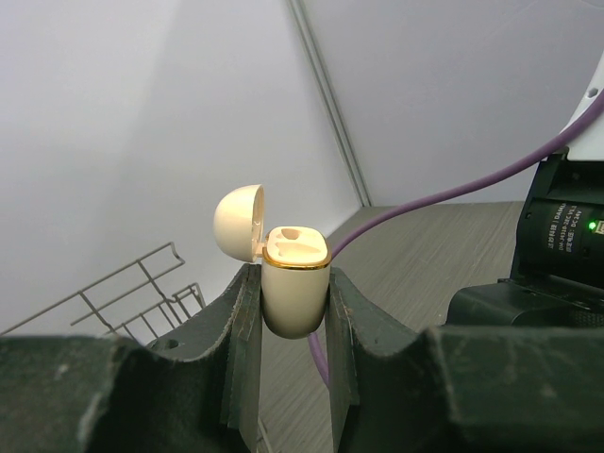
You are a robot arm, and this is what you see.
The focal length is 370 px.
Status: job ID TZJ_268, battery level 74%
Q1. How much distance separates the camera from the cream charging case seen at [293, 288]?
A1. 11.2 centimetres

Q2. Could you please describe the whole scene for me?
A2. Two dark gripper fingers hold a small, rounded cream case with an open lid. Behind it are plain pale walls, a greyish surface and a metal wire rack on the left. On the right, a purple cable runs near a black device with a small green light.

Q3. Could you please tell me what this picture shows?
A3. A dark gripper is holding a small cream case with its lid flipped open, with a purple cable and a wire rack in the background.

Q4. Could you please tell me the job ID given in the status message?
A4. The job ID is TZJ_268.

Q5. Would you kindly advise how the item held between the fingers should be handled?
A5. Hold it gently by its body and avoid straining the open hinged lid.

